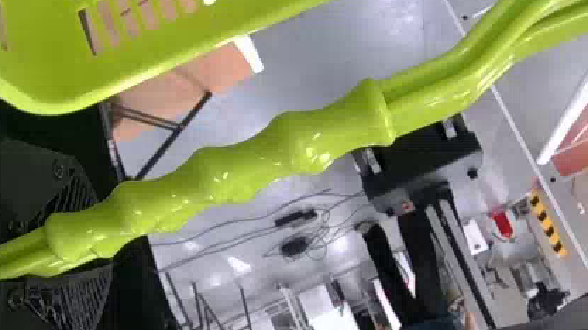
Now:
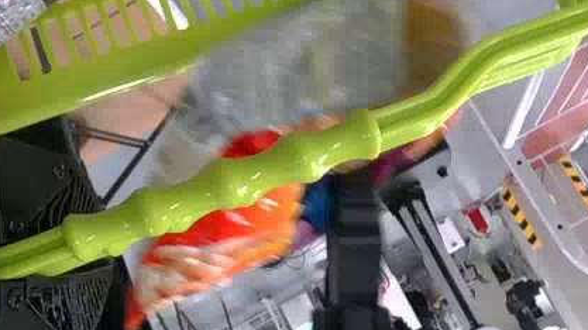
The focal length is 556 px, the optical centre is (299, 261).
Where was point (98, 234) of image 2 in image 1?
moved
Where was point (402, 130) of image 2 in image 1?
moved
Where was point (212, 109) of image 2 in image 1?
moved
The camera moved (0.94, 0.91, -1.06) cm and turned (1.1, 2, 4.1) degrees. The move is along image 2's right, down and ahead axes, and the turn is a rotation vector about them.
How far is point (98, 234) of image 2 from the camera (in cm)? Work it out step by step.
Match in image 1: it moved, so can't triangulate
Depth ≈ 14.8 cm
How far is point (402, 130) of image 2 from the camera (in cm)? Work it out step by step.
Match in image 1: it moved, so can't triangulate
Depth ≈ 16.9 cm
